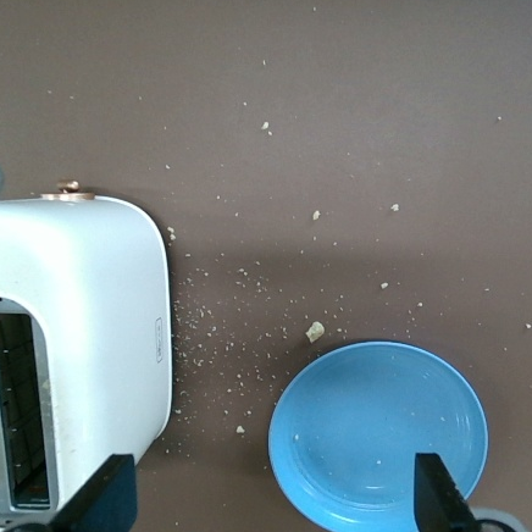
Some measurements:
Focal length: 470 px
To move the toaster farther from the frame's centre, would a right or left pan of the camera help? right
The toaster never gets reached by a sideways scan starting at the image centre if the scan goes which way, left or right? right
